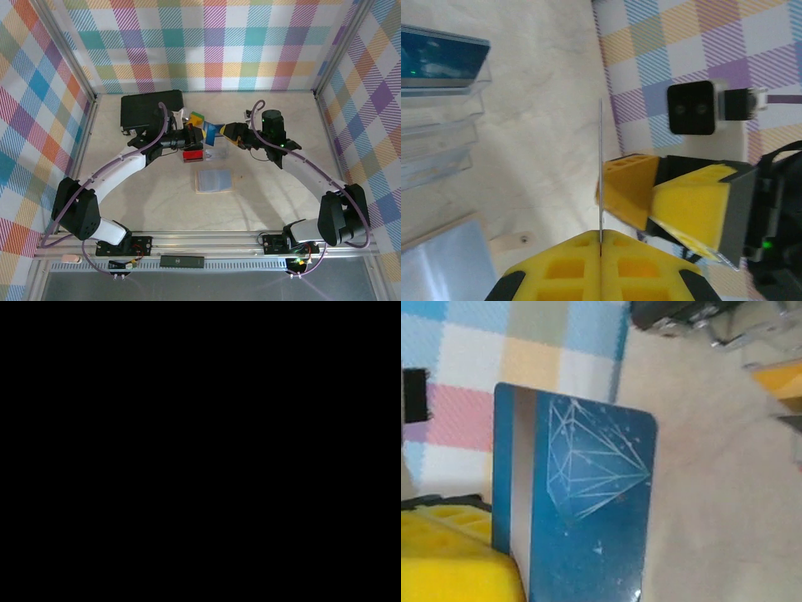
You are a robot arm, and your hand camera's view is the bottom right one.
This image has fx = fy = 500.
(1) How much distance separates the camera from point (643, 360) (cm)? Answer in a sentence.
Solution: Looking through the camera, point (643, 360) is about 65.4cm away.
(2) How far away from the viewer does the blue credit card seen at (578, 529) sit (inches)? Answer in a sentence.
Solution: In this image, the depth of the blue credit card seen at (578, 529) is roughly 4.5in.
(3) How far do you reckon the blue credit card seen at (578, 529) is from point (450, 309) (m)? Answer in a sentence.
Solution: The direct distance between the blue credit card seen at (578, 529) and point (450, 309) works out to 0.666m.
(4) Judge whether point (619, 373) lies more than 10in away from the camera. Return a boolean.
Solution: true
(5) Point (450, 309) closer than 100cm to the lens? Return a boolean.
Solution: true
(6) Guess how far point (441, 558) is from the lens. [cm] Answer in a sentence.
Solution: In this image, the depth of point (441, 558) is roughly 13.2cm.
